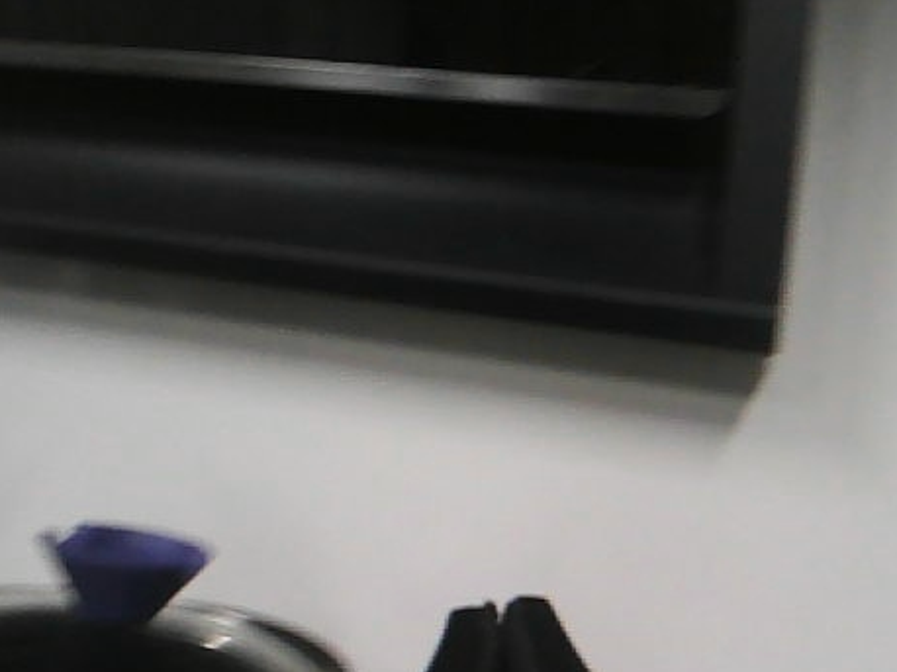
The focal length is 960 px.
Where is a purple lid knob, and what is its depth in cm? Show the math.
Position in the image: (126, 571)
Opposite edges: (117, 621), (127, 529)
Size in the image = √((127 - 117)² + (621 - 529)²) = 93 px
Real size ≈ 3.7 cm
Depth = focal length × real size / size in the image = 960 × 3.7 / 93 = 38.2 cm
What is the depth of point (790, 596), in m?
0.578
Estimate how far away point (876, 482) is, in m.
0.563
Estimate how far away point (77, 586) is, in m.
0.369
